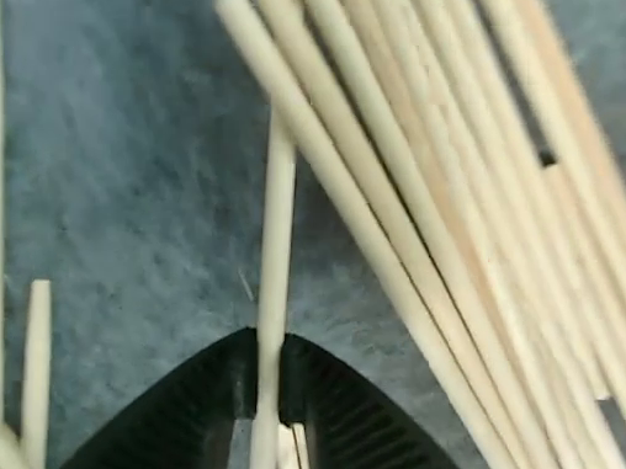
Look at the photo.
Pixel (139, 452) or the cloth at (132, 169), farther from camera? the cloth at (132, 169)
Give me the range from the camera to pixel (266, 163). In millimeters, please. 134 millimeters
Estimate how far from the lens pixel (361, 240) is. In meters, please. 0.13 meters
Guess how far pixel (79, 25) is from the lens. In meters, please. 0.13 meters
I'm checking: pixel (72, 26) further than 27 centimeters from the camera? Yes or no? no
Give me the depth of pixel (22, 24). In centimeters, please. 13 centimeters
